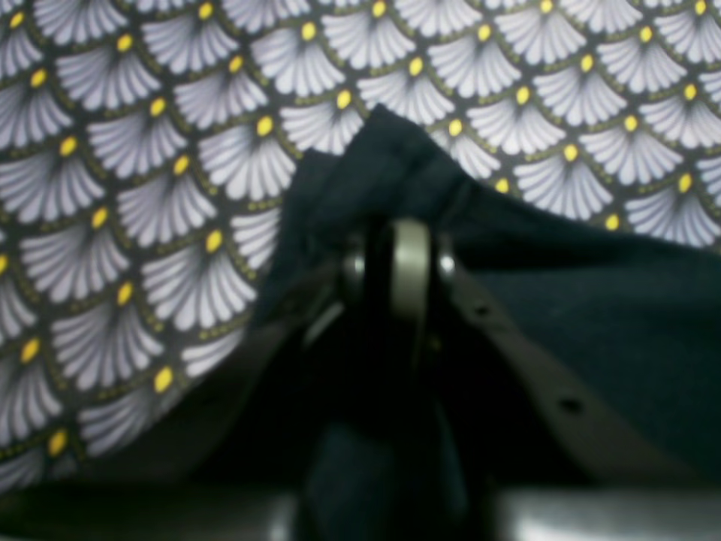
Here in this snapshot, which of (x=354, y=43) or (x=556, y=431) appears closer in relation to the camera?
(x=556, y=431)

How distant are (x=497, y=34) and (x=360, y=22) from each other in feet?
0.197

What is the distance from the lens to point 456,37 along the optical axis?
0.175 meters

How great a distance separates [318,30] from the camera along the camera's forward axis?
177 millimetres

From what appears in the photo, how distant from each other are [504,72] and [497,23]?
2.6 centimetres

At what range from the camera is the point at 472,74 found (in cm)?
17.0

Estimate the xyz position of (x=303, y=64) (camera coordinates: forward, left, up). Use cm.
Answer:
(17.3, 2.3, 8.6)

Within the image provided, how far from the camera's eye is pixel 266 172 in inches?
6.44

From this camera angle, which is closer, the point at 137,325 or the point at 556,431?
the point at 556,431

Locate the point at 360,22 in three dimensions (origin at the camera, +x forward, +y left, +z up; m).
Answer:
(0.178, 0.000, 0.108)

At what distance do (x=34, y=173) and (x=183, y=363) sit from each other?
0.324 feet

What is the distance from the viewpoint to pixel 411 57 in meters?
0.174

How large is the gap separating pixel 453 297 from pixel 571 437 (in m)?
0.042

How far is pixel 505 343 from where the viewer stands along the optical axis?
7.5 cm

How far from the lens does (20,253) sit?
6.32 inches

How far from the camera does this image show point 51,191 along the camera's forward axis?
16.6cm

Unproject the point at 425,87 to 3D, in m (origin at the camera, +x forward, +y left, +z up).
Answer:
(0.170, -0.028, 0.077)

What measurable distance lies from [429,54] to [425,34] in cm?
1.0

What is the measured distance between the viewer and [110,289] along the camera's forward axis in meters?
0.156

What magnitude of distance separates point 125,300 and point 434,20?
0.170m
